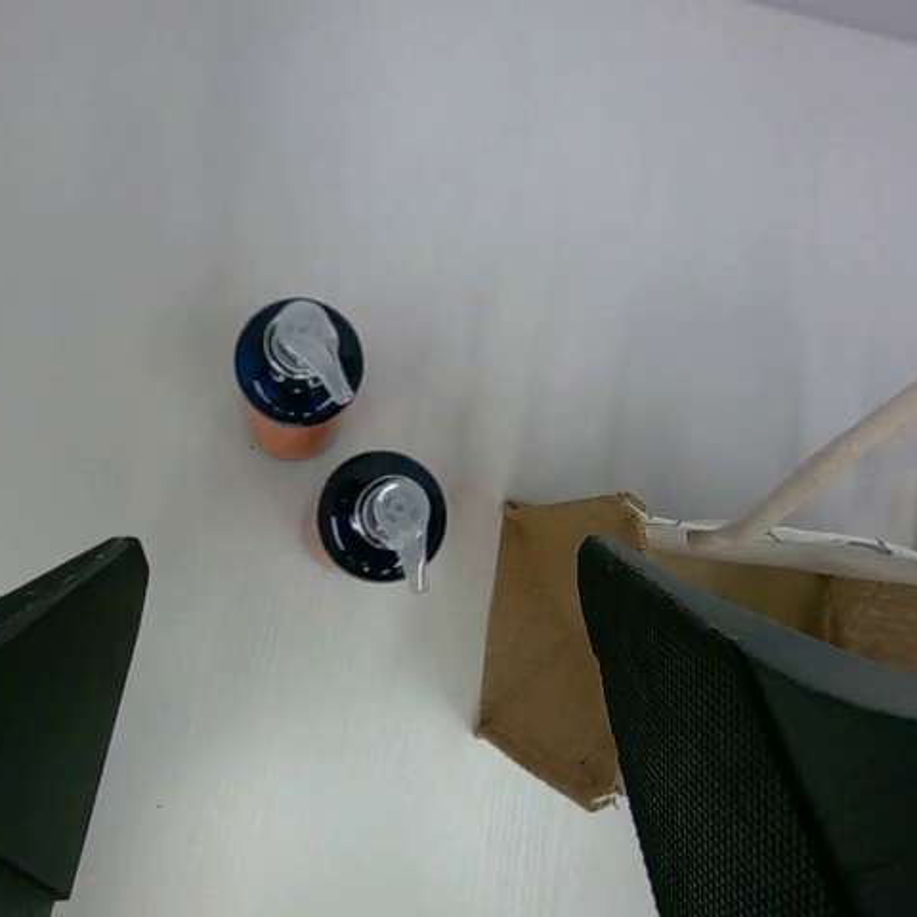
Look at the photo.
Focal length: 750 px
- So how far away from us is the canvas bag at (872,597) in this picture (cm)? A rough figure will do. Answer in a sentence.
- The estimated depth of the canvas bag from the camera is 42 centimeters.
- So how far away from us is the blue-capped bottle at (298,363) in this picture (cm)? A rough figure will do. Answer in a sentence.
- The estimated depth of the blue-capped bottle at (298,363) from the camera is 28 centimeters.
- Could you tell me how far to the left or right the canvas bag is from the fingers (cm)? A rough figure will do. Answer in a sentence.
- Seen from the wrist camera, the canvas bag is offset from the fingertips by 29 centimeters to the right.
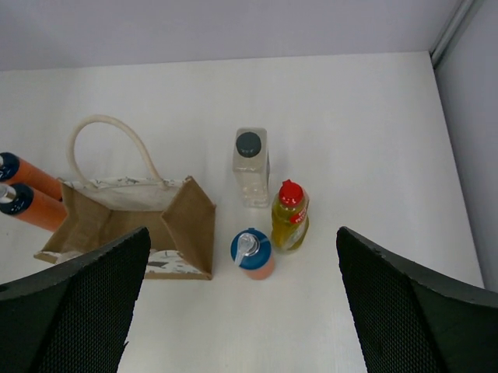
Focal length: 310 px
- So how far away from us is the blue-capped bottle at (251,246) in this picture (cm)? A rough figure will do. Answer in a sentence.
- The estimated depth of the blue-capped bottle at (251,246) from the camera is 37 centimeters.
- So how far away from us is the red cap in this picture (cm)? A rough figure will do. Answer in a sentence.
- The estimated depth of the red cap from the camera is 36 centimeters.
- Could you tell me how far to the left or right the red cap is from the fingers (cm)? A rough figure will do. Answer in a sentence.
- Seen from the wrist camera, the red cap is offset from the fingertips by 5 centimeters to the right.
